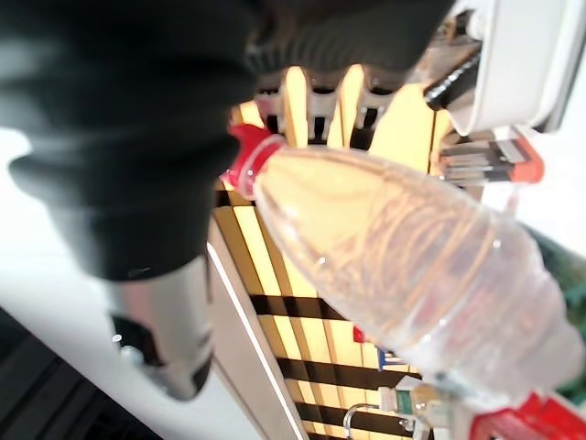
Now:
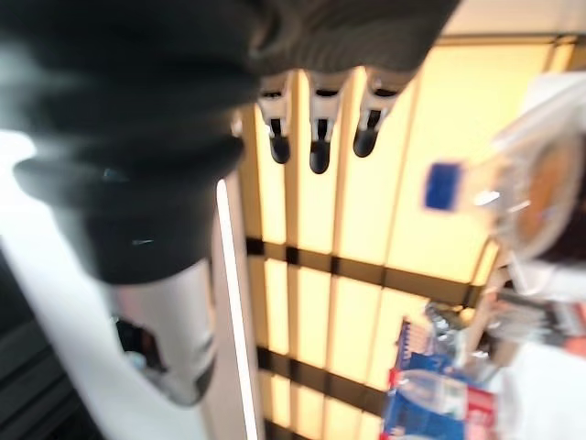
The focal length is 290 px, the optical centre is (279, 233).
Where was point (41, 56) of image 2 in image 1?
on the gripper
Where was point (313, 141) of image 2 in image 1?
on the gripper
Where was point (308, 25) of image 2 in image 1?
on the gripper
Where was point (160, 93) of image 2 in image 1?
on the gripper
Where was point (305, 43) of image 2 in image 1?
on the gripper
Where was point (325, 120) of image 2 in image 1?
on the gripper
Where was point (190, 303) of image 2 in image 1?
on the gripper
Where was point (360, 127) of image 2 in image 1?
on the gripper
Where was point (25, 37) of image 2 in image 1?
on the gripper
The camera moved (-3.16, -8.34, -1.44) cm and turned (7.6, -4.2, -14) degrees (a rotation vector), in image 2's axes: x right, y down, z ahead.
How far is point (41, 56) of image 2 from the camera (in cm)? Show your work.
In image 1: it moves with the camera, so can't triangulate
Depth ~ 4.3 cm
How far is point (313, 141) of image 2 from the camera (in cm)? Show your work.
In image 1: it moves with the camera, so can't triangulate
Depth ~ 16.9 cm
